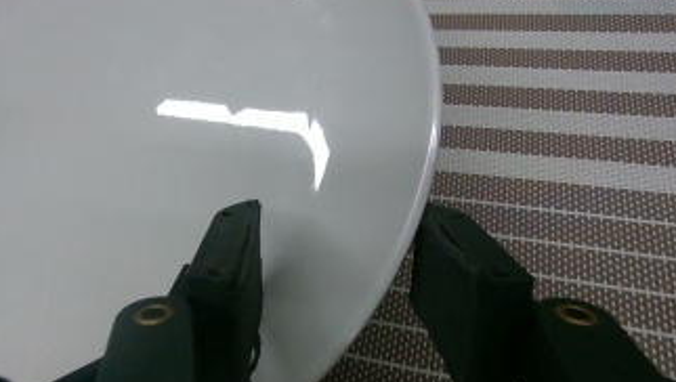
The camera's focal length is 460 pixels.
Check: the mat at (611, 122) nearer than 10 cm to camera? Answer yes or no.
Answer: No
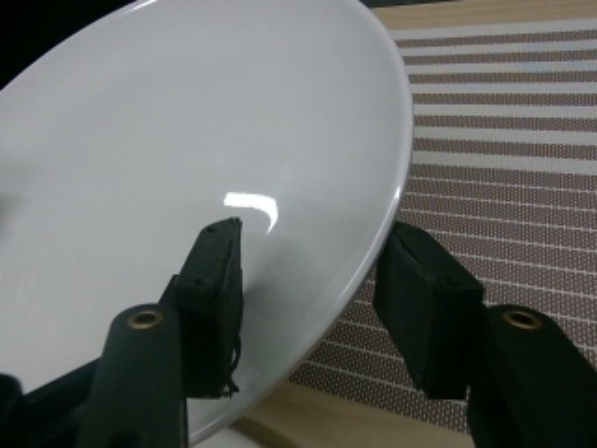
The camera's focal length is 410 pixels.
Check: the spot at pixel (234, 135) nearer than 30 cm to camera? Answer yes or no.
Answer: Yes
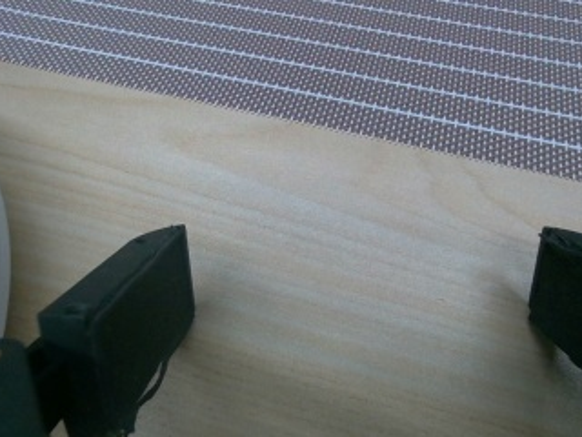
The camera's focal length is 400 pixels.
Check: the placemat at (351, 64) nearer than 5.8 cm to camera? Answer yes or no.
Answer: No
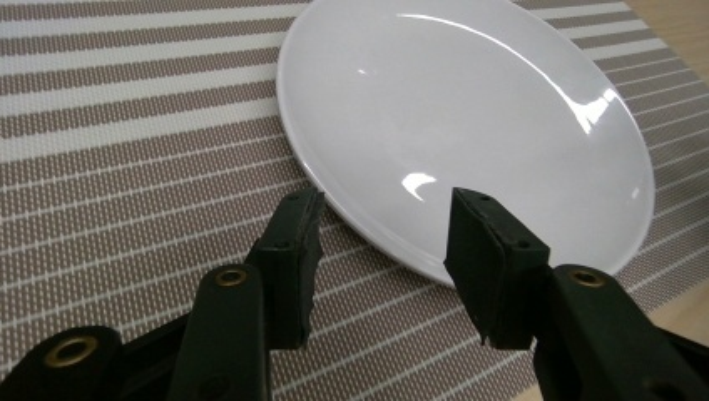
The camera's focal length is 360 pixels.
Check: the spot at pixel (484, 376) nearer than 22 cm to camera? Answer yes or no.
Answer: Yes
